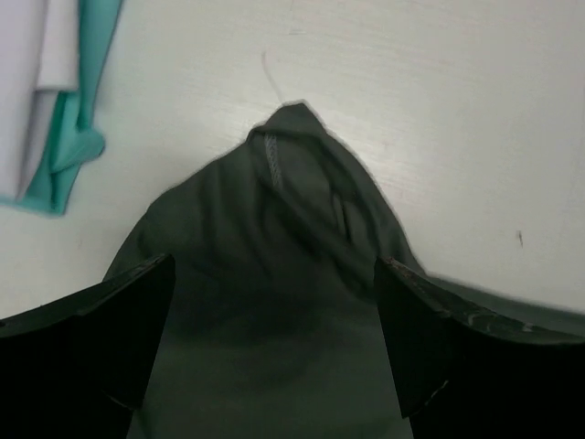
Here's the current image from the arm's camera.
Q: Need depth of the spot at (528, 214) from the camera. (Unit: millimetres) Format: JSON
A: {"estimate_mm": 232}
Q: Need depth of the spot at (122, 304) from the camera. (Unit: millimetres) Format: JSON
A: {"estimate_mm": 104}
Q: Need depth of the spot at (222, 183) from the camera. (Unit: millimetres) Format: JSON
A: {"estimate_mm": 221}
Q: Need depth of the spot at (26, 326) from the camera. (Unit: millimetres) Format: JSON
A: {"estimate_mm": 75}
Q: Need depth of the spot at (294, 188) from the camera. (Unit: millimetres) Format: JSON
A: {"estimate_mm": 221}
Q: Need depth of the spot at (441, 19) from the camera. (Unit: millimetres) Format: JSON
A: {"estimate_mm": 216}
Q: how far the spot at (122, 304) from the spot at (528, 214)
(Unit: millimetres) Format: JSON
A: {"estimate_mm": 245}
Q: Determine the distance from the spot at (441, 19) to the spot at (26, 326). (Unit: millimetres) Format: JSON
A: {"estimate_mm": 252}
